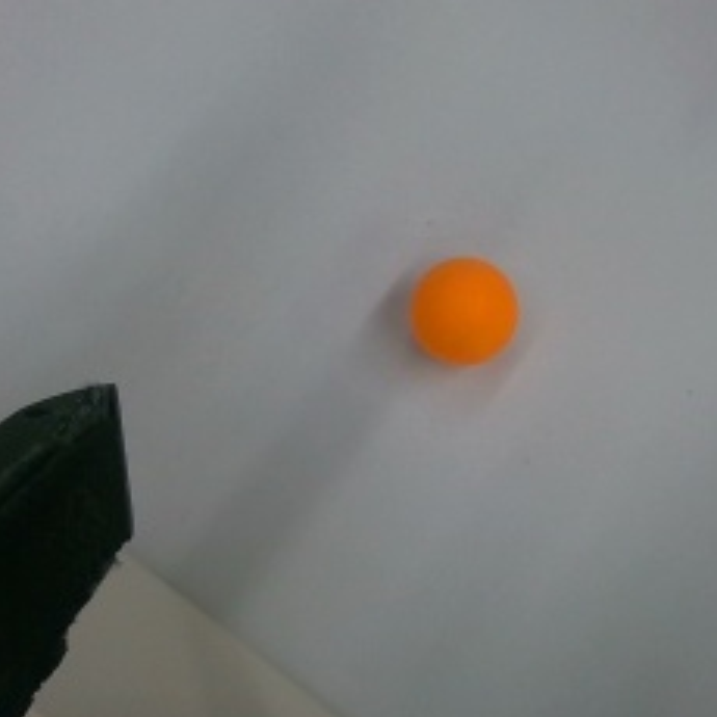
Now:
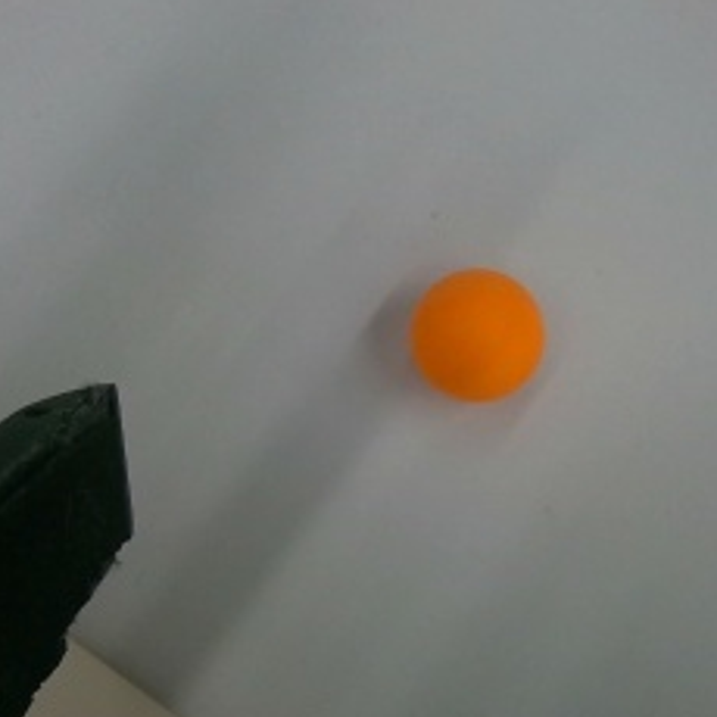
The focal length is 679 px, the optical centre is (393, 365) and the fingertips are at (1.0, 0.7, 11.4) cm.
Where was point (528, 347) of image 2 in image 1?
[507, 324]
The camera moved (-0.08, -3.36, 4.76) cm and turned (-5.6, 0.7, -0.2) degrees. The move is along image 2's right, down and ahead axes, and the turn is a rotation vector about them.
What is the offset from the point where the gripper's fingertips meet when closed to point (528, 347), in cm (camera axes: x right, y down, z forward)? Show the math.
In image 1: (507, 324)
Lens distortion: small
Without the rotation = (507, 324) rotated by (5.6, -0.7, 0.2) degrees = (500, 257)
Parallax in y = 257 - 347 = -90 px
Pixels from centre = 257 - 365 = -108 px
Depth = (focal length × move down - pixels from centre × move ahead) / parallax = (679 × (-3.36) - (-108) × 4.76) / (-90) = (-2281.44 - (-514.08)) / (-90) = -1767.36 / (-90) = 19.6 cm
Right of the camera = (x - centre x) × depth / focal length = (528 - 393) × 19.6 / 679 = 3.9 cm
Down from the camera = (y - centre y) × depth / focal length = (347 - 365) × 19.6 / 679 = -0.5 cm
Offset = (right, down, depth) - fingertips = (3.9, -0.5, 19.6) - (1.0, 0.7, 11.4) = (2.9, -1.2, 8.2) cm
If I closed now, would that point be between the fingertips? no
